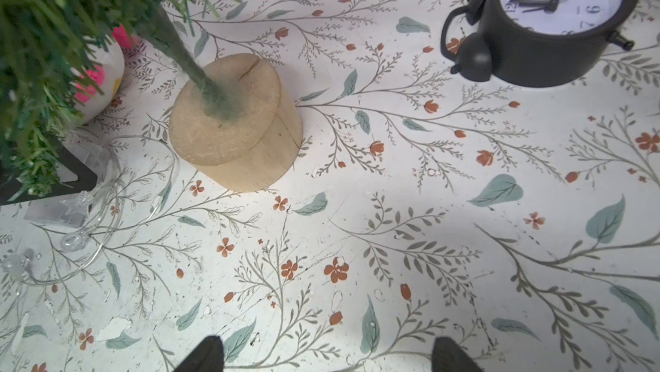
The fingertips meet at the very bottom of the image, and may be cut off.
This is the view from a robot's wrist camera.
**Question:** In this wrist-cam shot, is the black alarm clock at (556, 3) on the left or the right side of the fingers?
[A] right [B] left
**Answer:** A

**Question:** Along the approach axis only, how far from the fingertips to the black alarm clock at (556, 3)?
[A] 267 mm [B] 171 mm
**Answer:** B

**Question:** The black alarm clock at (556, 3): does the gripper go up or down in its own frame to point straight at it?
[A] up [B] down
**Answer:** A

